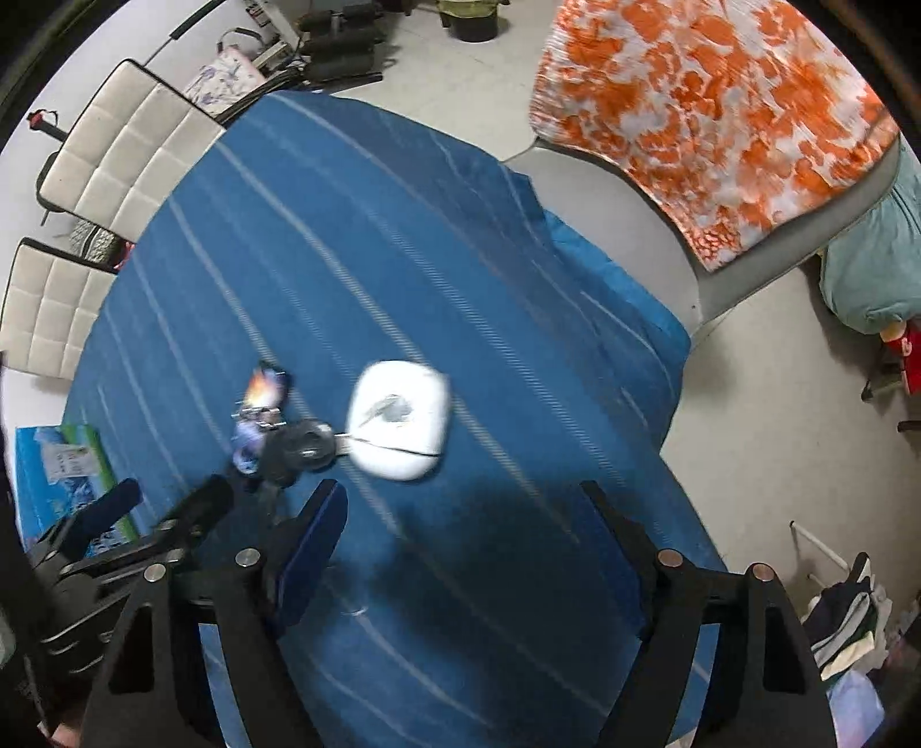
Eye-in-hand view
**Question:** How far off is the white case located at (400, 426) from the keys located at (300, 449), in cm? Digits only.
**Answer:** 6.8

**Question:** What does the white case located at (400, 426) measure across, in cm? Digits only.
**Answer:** 4.9

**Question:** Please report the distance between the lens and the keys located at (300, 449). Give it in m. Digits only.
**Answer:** 0.182

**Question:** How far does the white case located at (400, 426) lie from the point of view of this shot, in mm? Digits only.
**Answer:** 160

